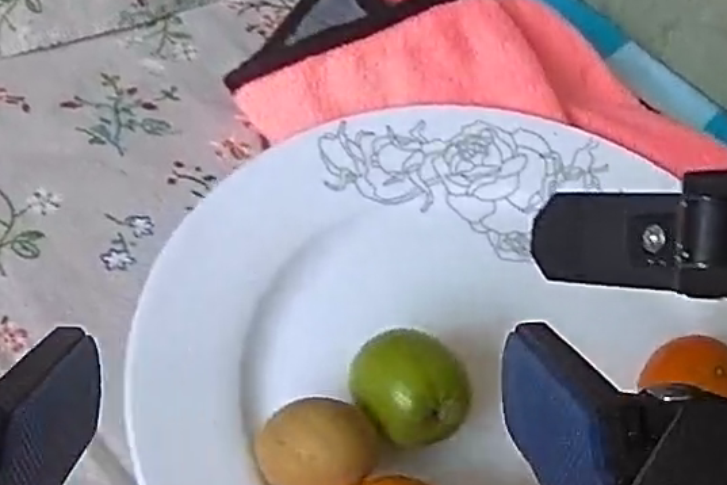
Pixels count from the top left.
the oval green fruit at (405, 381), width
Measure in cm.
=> 3.2 cm
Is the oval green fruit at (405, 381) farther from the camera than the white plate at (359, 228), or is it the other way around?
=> The white plate
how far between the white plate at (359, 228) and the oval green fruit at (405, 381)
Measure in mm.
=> 71 mm
